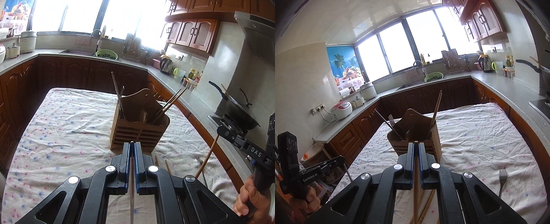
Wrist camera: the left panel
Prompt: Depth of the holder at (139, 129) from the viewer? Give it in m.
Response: 0.320 meters

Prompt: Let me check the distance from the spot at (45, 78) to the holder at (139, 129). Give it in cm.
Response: 148.7 centimeters

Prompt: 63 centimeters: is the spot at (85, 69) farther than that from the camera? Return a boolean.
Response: true

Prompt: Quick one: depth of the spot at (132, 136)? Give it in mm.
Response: 328 millimeters

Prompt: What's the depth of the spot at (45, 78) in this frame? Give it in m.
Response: 1.137 meters

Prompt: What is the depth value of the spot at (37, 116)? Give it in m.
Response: 0.329 meters

